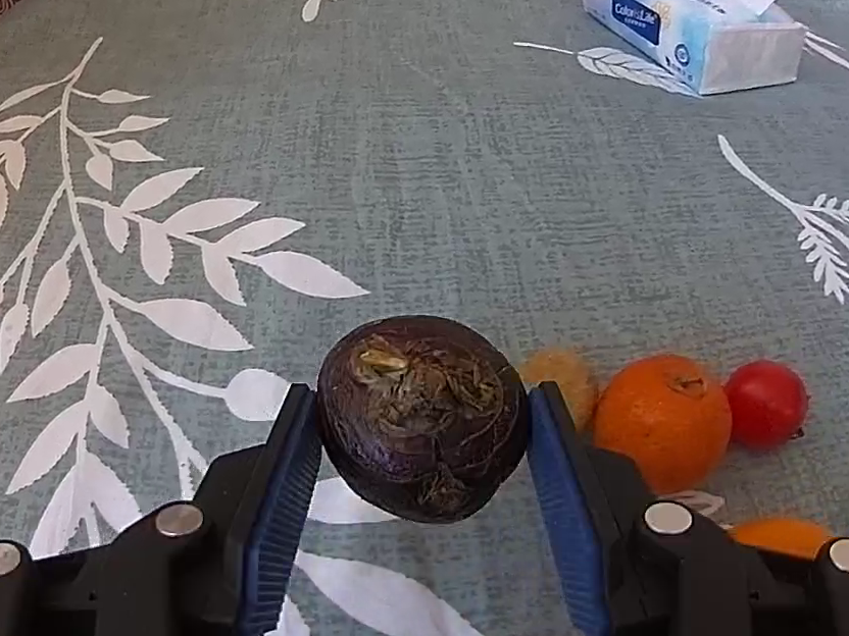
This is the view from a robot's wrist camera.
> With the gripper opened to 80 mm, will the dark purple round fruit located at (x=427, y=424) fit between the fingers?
Yes
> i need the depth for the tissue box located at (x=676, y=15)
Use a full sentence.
The z-distance from the camera to the tissue box located at (x=676, y=15) is 310 mm.
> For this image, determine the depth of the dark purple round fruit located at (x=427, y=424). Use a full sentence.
The distance between the lens and the dark purple round fruit located at (x=427, y=424) is 105 mm.
